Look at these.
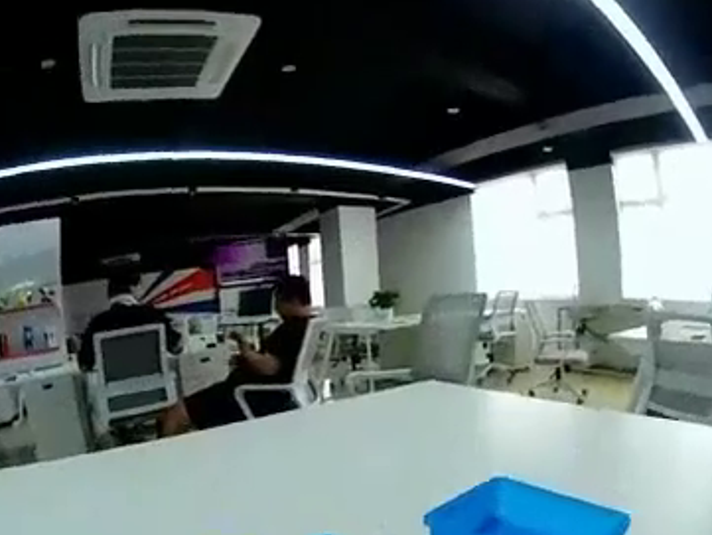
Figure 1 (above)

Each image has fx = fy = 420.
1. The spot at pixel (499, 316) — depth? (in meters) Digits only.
4.26
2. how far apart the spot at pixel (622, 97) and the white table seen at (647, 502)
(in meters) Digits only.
3.90
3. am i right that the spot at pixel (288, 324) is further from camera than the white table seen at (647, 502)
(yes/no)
yes
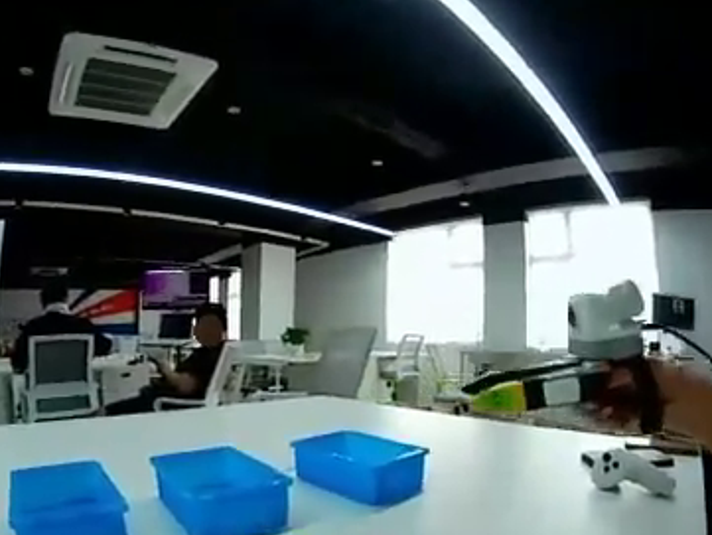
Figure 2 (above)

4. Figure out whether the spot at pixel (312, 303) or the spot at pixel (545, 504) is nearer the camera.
spot at pixel (545, 504)
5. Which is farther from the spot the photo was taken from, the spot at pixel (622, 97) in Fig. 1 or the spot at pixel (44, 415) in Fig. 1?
spot at pixel (622, 97) in Fig. 1
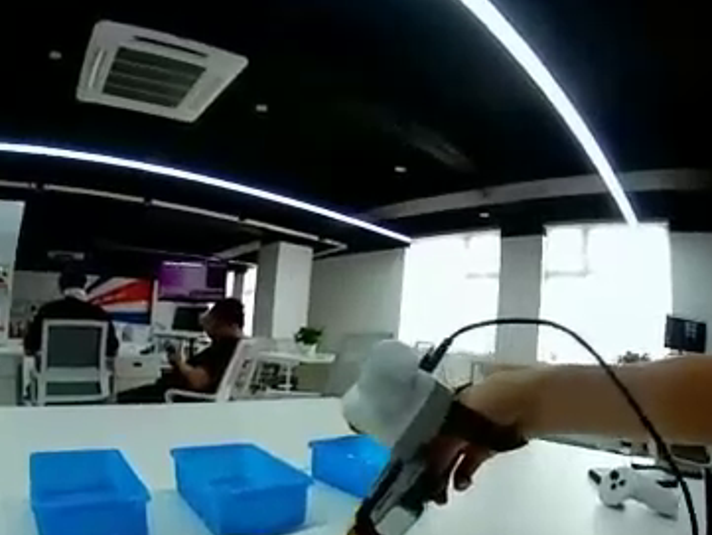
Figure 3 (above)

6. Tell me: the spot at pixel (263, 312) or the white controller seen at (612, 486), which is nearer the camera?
white controller seen at (612, 486)
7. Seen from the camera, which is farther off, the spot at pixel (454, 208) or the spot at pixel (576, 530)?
spot at pixel (454, 208)
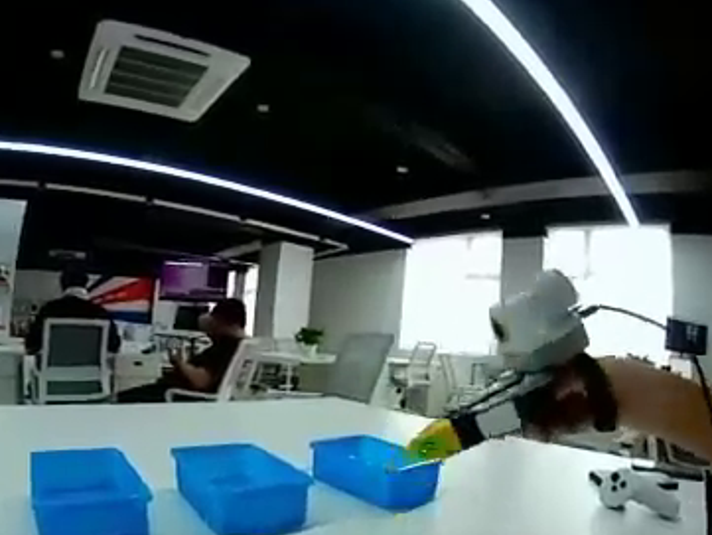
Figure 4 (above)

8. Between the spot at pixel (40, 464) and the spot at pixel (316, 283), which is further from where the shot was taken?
spot at pixel (316, 283)
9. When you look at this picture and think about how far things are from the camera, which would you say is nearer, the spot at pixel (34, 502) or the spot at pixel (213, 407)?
spot at pixel (34, 502)
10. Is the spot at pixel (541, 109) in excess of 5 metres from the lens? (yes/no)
no
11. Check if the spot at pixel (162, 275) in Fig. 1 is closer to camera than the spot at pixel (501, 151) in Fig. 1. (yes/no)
no
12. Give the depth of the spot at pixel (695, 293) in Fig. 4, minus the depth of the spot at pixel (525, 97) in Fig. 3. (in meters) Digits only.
0.66
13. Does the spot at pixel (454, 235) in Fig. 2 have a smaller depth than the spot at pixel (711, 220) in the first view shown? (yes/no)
no
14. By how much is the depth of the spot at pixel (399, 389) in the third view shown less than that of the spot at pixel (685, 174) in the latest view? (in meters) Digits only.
2.74
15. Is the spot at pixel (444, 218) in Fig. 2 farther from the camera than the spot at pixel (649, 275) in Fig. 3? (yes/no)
yes
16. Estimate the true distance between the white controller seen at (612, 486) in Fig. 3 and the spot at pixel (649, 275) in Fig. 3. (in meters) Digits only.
4.35
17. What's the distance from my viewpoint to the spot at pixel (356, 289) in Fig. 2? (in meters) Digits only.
5.69
